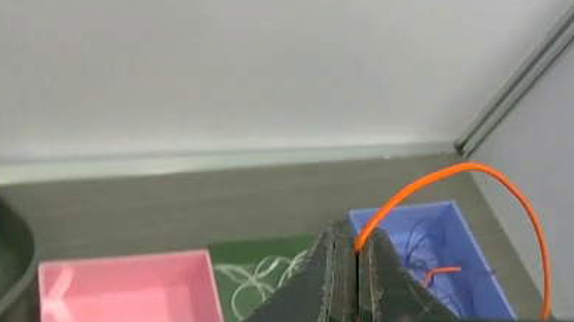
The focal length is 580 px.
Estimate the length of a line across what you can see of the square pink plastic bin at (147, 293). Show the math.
Real size ≈ 16.0 cm
Edges: (39, 293), (217, 291)
Apparent size = √((217 - 39)² + (293 - 291)²) = 178 px
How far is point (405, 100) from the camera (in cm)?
86.1
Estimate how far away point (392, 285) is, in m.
0.098
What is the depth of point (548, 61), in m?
0.876
